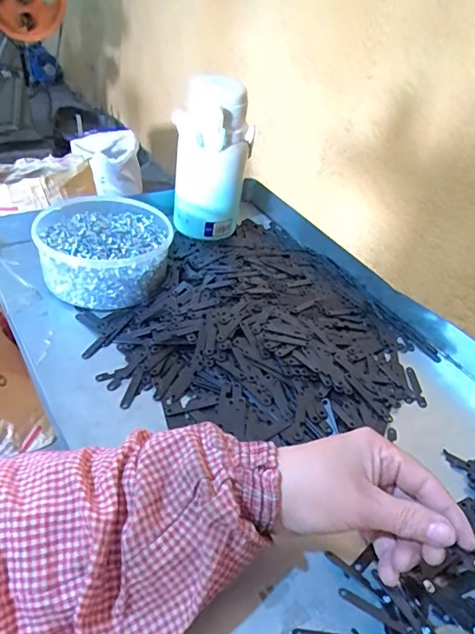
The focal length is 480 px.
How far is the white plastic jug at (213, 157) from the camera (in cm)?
64.1
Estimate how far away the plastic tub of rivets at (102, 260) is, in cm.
57.4
